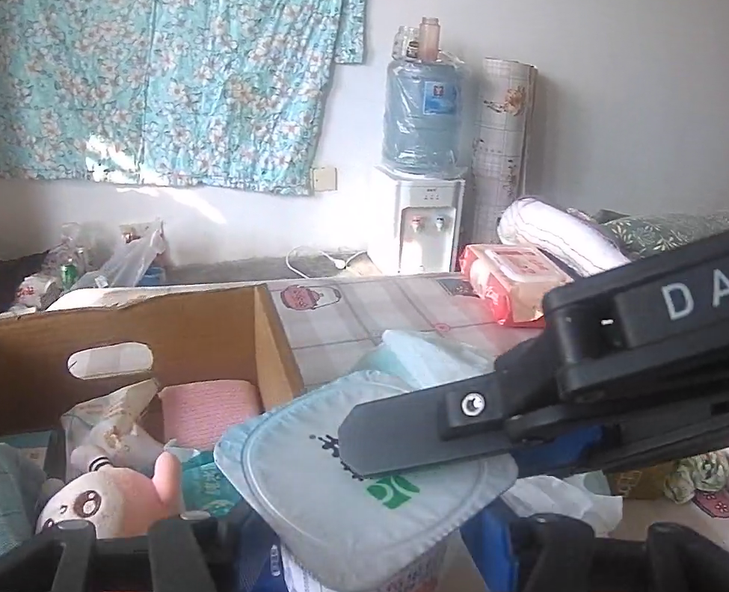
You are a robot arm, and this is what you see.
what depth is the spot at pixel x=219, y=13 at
170 cm

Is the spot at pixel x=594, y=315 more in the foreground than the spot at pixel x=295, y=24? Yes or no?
Yes

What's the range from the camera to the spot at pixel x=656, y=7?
200 cm

